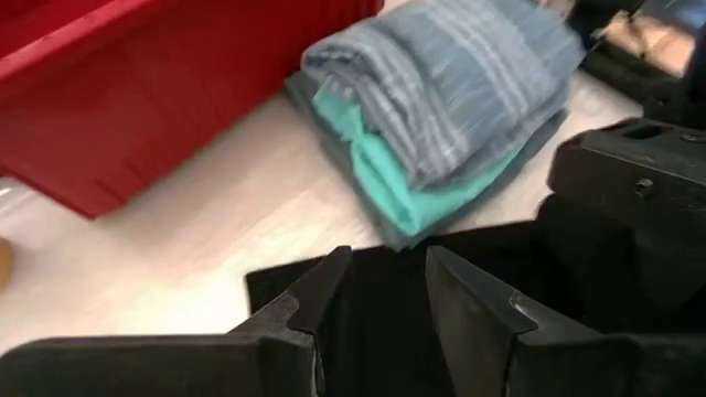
Is the point at (25, 180) out past 18 in from the camera? True or false?
False

camera to the point at (415, 25) distance pls
(Unit: inches)
13.5 in

Which one is closer to the lens, the point at (444, 108) or the point at (71, 265), in this image?
The point at (444, 108)

how far between the point at (444, 108) and the point at (71, 265)
(Unit: inches)
17.7 in

Distance of the point at (25, 244) from the lens in inches?
16.5 in

